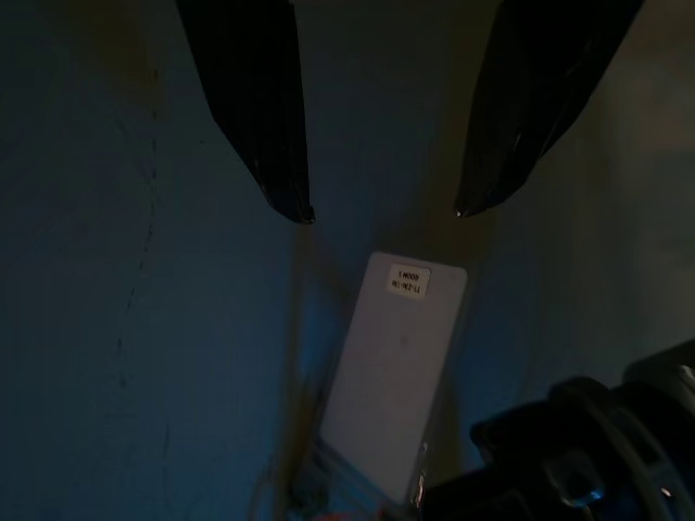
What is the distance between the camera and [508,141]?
0.078 metres

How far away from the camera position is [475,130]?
0.091 meters

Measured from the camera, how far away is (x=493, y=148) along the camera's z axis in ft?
0.276

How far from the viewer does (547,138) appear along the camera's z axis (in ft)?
0.247

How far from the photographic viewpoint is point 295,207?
0.097 meters

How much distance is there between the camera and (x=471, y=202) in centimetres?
9.8

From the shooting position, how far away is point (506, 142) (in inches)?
3.11
